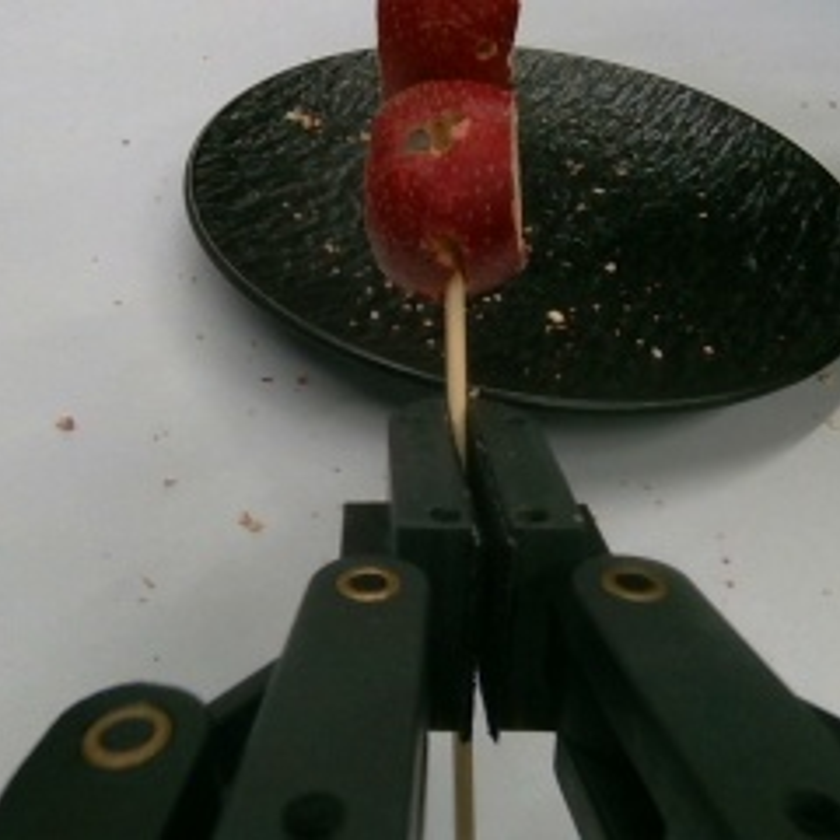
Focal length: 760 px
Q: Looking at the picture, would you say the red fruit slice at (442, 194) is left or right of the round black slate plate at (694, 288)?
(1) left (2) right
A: 1
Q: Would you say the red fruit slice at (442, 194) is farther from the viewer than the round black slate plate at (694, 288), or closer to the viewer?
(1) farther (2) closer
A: 2
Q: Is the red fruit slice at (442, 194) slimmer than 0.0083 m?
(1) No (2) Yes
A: 1
